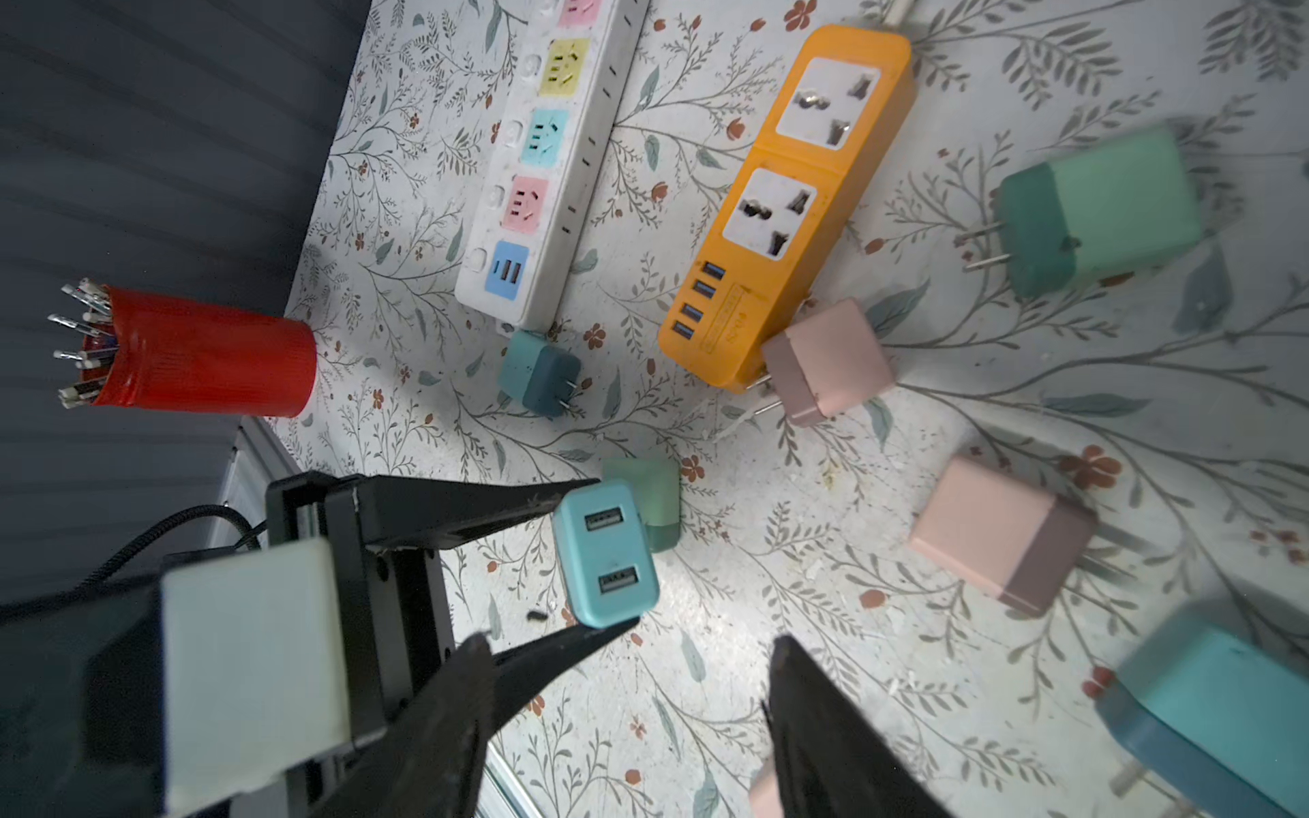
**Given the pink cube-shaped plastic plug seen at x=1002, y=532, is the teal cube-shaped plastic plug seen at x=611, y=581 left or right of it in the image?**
left

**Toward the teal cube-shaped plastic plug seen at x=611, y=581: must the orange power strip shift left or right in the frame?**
left

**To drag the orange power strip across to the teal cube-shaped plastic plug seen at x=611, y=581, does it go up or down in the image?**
down

